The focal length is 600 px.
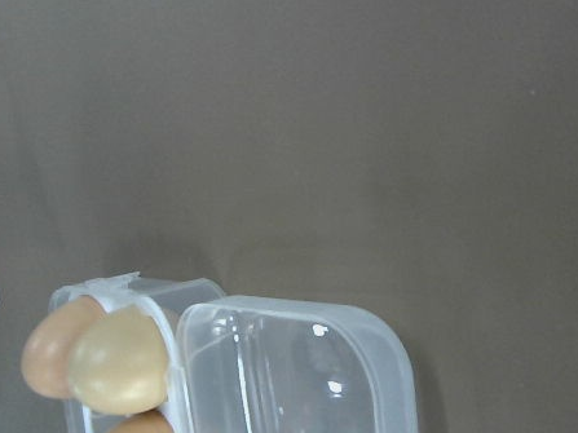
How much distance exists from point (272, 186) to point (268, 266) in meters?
0.03

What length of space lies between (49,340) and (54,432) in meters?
0.19

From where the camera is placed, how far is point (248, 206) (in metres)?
0.25

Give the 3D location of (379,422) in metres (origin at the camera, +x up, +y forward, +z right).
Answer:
(-0.070, 0.204, 0.031)

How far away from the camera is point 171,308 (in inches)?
9.90

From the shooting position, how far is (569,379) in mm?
163

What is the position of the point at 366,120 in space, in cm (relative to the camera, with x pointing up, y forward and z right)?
(3.2, 19.7, 2.6)

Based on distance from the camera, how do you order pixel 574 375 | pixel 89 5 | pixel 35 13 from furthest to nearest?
pixel 35 13 > pixel 89 5 > pixel 574 375

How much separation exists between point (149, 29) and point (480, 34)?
16.3 centimetres

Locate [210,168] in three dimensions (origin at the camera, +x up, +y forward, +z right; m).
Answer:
(0.021, 0.260, -0.034)

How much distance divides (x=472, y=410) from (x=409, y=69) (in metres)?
0.11

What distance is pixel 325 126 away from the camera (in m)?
0.21

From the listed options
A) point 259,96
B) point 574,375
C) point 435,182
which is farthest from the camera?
point 259,96

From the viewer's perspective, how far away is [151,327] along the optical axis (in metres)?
0.25

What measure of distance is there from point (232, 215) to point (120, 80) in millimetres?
96

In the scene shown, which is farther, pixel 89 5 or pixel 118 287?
pixel 89 5

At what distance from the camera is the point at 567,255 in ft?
0.52

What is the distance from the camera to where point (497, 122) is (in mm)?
165

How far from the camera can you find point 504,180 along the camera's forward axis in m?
0.17

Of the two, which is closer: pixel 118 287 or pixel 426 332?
pixel 426 332

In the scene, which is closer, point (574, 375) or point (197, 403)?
point (574, 375)

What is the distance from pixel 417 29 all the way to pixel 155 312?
0.15 m

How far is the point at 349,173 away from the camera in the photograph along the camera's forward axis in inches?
8.11
